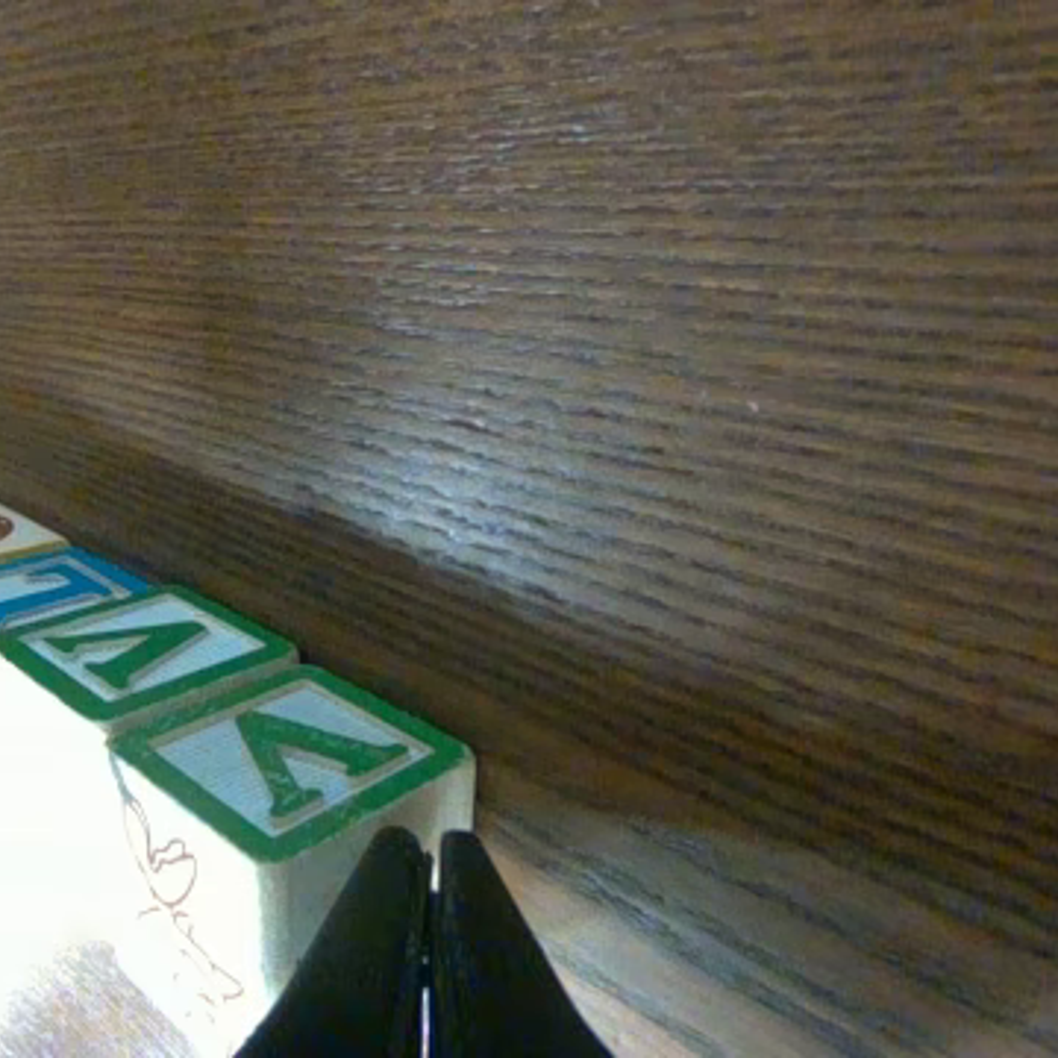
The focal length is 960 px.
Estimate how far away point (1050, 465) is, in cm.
6.2
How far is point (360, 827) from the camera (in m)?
0.092
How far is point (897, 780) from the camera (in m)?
0.073
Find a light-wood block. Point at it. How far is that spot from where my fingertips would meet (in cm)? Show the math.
Where the fingertips would meet: pixel (419, 877), depth ≈ 9.5 cm
Light-wood block: pixel (268, 777), depth ≈ 9.7 cm
Ahead = object depth - fingertip depth = 9.7 - 9.5 = 0.2 cm
Right of the fingertips ≈ -1.5 cm
Down from the fingertips ≈ -0.9 cm
Total distance = √(ahead² + right² + down²) = √(0.2² + (-1.5)² + (-0.9)²) = 1.8 cm
